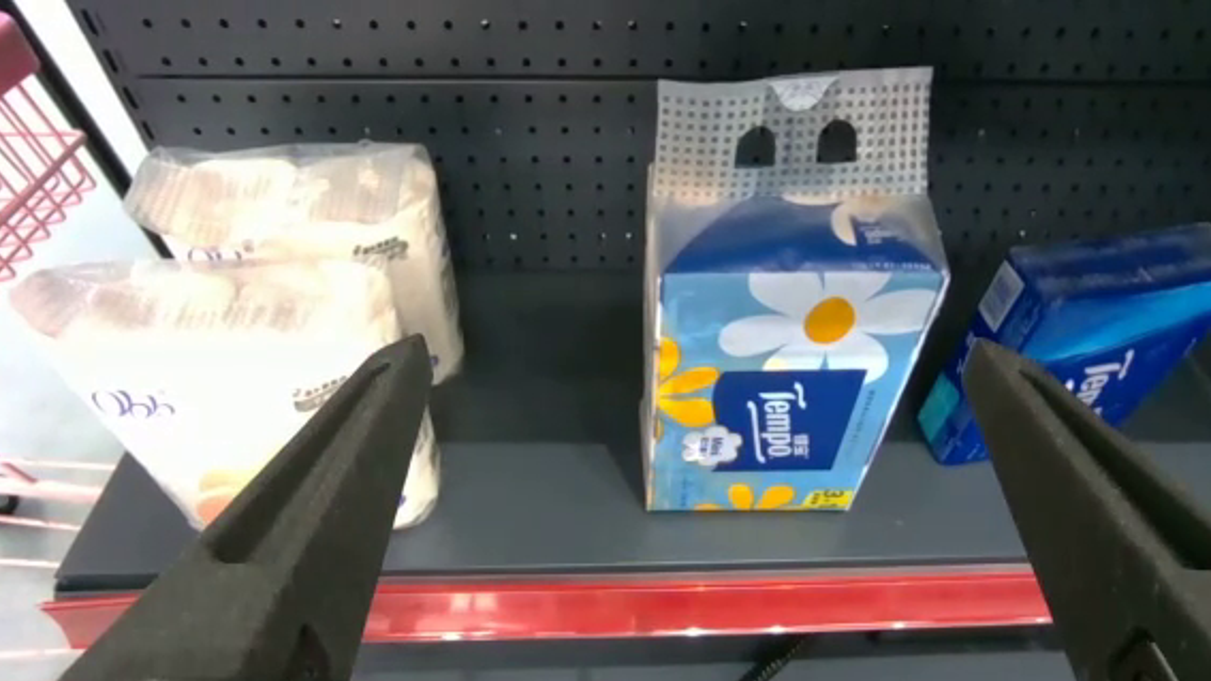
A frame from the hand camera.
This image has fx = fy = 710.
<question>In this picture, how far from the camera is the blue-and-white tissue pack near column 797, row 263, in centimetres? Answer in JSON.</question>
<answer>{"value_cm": 31.7}</answer>
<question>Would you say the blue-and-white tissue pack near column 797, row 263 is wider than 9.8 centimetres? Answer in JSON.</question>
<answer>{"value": true}</answer>
